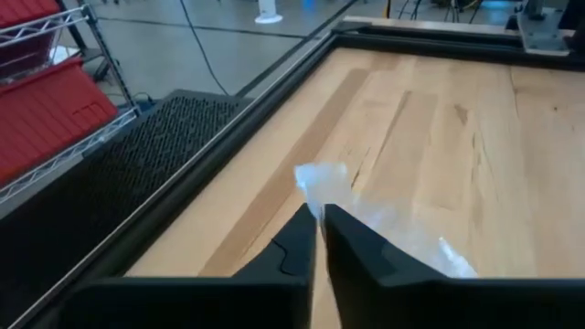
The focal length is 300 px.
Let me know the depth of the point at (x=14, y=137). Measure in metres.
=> 0.831 metres.
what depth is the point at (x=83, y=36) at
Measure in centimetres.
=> 267.8 centimetres.
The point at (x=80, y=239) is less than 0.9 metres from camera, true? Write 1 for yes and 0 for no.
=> 1
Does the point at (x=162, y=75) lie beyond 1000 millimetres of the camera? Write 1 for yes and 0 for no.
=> 1
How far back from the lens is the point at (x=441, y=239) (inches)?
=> 8.8 inches.
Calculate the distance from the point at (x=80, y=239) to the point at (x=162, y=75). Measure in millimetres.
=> 2116 millimetres.
